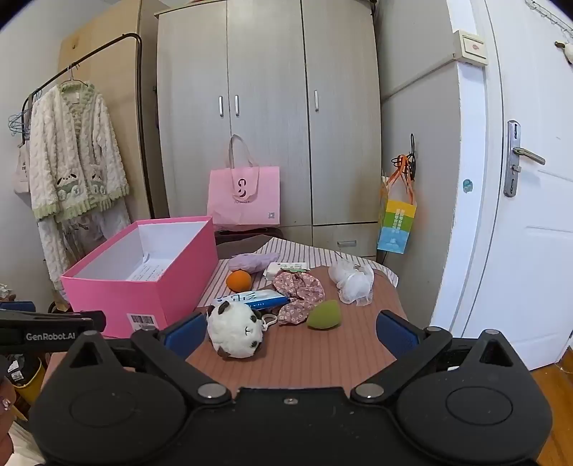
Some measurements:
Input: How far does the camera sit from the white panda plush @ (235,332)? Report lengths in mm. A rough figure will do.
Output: About 314mm
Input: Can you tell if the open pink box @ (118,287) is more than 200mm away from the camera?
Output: Yes
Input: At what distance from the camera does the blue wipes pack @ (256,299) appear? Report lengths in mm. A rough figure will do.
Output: About 407mm
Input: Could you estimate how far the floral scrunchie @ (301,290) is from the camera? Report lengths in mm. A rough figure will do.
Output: About 421mm
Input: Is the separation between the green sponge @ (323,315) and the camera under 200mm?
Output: No
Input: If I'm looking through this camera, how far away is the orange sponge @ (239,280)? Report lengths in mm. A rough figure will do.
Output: About 481mm
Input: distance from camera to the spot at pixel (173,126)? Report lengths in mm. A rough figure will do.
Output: About 1063mm
